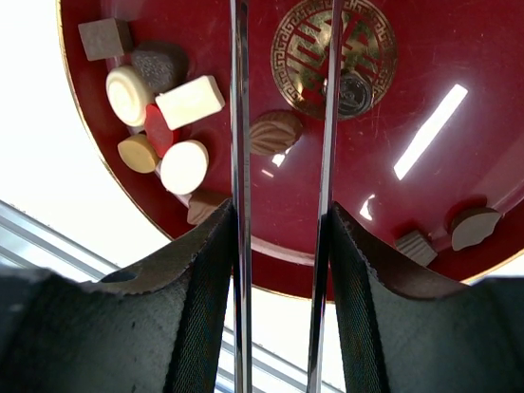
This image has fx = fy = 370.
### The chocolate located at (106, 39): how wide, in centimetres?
2.6 cm

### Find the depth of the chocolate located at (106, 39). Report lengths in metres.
0.207 m

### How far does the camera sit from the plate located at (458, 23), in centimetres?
19.1 cm

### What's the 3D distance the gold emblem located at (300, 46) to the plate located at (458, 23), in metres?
0.084 m

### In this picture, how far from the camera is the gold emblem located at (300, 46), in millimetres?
207 mm

